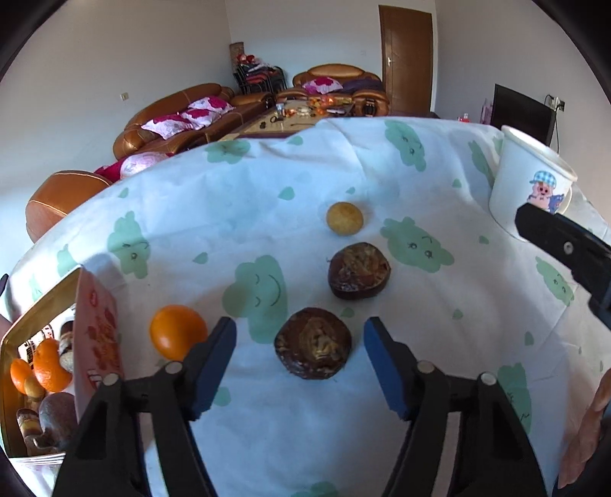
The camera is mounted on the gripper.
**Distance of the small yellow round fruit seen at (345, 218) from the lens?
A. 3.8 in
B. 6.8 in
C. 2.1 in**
B

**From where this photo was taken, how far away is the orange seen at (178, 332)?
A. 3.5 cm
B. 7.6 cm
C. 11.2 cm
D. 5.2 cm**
C

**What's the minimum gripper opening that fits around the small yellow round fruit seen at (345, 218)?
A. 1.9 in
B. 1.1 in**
B

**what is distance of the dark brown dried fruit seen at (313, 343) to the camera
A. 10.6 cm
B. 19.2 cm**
A

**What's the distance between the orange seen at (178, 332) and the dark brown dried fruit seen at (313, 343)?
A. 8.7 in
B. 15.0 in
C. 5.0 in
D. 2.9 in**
D

